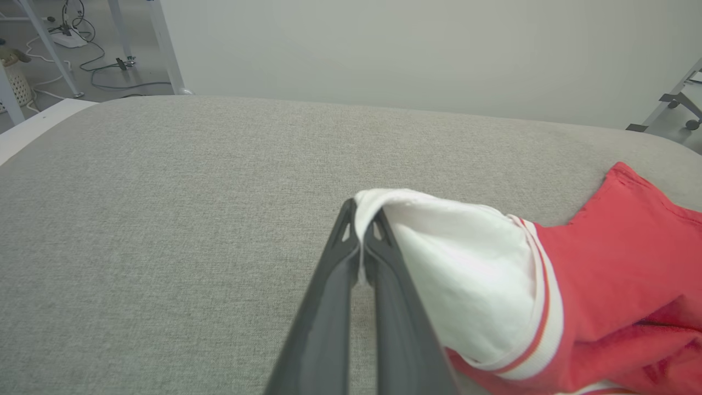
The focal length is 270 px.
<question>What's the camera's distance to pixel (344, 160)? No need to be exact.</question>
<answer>29 centimeters.</answer>
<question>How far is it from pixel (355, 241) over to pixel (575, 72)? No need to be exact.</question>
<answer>77 centimeters.</answer>
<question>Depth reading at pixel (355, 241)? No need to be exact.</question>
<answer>8 centimeters.</answer>
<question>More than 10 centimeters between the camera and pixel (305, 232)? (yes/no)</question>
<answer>Yes.</answer>
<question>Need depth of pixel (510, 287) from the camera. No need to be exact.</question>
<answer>12 centimeters.</answer>
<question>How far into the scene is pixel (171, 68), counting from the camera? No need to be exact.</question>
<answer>58 centimeters.</answer>
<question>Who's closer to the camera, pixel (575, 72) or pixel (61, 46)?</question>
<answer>Pixel (575, 72).</answer>
